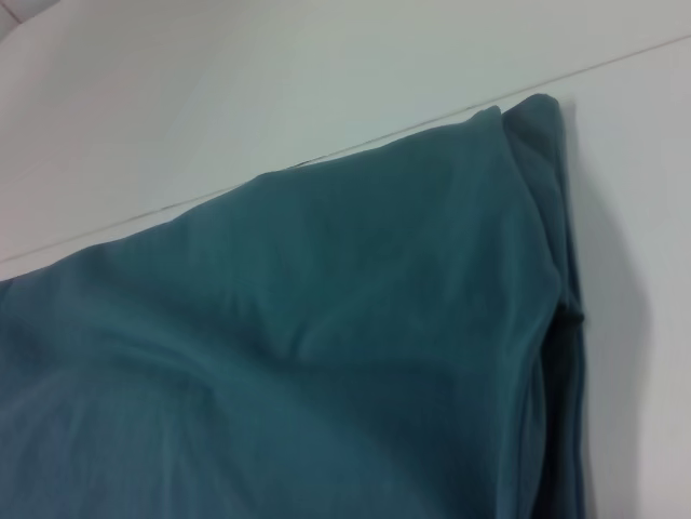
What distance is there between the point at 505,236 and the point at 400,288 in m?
0.053

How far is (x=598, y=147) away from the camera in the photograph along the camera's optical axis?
306 mm

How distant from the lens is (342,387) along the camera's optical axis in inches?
11.12

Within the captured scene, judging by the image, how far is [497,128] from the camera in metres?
0.323

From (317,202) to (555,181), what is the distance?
0.451 ft

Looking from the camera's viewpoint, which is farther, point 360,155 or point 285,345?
point 360,155

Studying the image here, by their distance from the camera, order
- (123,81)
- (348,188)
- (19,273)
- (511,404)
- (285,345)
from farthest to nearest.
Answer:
1. (123,81)
2. (19,273)
3. (348,188)
4. (285,345)
5. (511,404)

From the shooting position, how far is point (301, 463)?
0.888 ft

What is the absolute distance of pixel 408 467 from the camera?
0.244 m

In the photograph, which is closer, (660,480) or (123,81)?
(660,480)

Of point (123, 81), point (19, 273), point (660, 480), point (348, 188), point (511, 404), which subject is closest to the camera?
point (660, 480)

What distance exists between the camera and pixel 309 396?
0.950 ft

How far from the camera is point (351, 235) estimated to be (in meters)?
0.343

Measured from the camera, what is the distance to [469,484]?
230mm

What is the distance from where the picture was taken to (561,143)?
1.038 ft

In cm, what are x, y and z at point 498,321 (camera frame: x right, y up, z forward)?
(5.9, -2.4, 26.3)

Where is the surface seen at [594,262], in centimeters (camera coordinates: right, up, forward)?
(9.9, 0.0, 27.0)

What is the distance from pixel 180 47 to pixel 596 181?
49.2 cm

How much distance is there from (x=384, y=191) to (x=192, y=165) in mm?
201

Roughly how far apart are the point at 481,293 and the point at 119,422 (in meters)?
0.201

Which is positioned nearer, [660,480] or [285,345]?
[660,480]

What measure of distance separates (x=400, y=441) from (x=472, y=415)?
0.030 meters

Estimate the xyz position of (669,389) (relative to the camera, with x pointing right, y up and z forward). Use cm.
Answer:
(10.8, -4.4, 22.5)
